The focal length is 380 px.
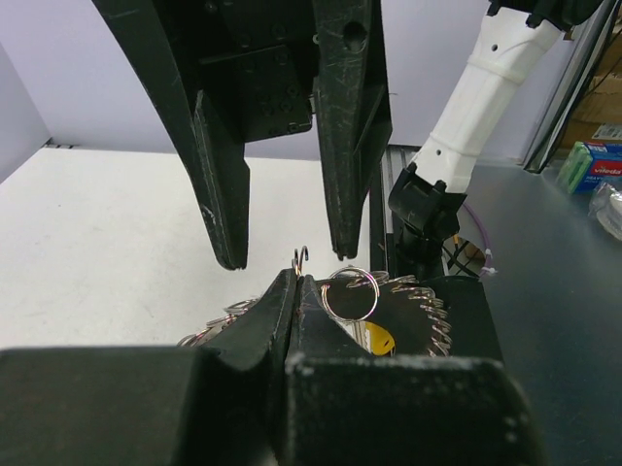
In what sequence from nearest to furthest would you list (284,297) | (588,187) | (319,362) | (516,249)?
(319,362)
(284,297)
(516,249)
(588,187)

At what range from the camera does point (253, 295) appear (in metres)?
0.54

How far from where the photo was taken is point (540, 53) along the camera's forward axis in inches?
15.05

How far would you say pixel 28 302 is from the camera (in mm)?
526

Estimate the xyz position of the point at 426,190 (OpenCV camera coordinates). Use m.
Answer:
(0.144, -0.057, 0.469)

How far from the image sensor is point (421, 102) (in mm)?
721

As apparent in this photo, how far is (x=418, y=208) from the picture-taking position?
47.8 centimetres

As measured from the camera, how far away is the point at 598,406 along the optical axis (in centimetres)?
42.4

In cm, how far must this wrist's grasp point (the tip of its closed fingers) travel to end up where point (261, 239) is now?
47.1

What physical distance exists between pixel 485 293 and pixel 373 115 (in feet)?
1.55

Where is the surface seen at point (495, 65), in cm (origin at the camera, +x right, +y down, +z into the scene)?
(19.6, -18.1, 39.8)

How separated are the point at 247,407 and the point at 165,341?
1.573 feet

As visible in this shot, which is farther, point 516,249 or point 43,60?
point 43,60

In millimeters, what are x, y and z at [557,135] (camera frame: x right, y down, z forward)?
(451, -185, 686)

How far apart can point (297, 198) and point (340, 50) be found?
1.870 feet

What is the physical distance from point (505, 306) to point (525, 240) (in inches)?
5.89

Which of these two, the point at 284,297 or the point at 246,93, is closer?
the point at 284,297

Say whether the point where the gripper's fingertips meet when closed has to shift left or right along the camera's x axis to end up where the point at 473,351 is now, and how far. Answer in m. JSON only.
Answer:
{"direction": "right", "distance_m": 0.209}

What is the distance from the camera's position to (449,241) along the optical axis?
595mm

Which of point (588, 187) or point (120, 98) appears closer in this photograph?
point (588, 187)

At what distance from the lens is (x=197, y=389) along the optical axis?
0.04 m

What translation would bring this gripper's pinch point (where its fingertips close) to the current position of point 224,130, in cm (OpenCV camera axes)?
(-2.9, -6.1, 0.7)

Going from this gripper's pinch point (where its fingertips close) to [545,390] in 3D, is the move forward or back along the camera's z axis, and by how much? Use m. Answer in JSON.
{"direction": "forward", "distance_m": 0.288}

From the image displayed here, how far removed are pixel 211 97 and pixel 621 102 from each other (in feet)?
2.83

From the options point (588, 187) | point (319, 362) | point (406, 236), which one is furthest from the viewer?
point (588, 187)

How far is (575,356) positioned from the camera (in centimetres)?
46.7

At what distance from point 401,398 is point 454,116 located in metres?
0.46
